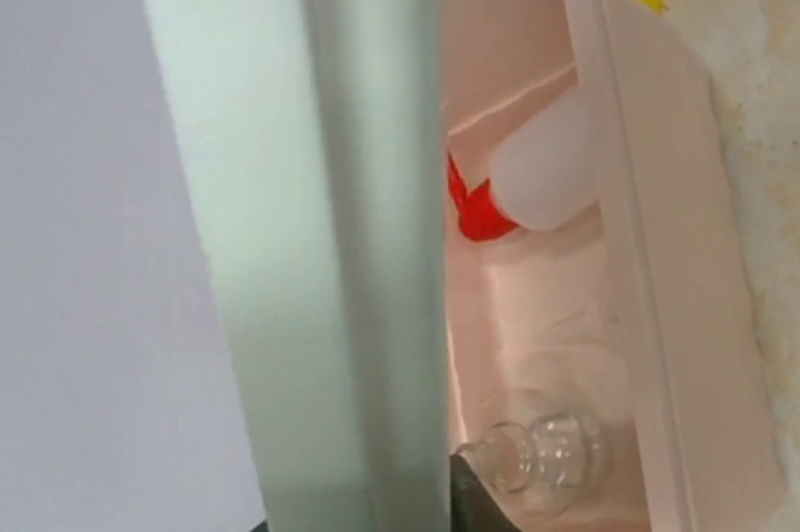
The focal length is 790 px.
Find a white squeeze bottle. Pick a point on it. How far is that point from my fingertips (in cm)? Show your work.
Where the fingertips would meet: at (388, 480), depth: about 14.9 cm
White squeeze bottle: at (533, 195), depth: about 43.6 cm
Ahead = object depth - fingertip depth = 43.6 - 14.9 = 28.7 cm
Right of the fingertips: about 8.0 cm
Down from the fingertips: about -12.0 cm
Straight-line distance = sqrt(ahead^2 + right^2 + down^2) = sqrt(28.7^2 + 8.0^2 + (-12.0)^2) = 32.1 cm
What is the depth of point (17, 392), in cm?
60.3
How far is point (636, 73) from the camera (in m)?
0.314
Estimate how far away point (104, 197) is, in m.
0.655
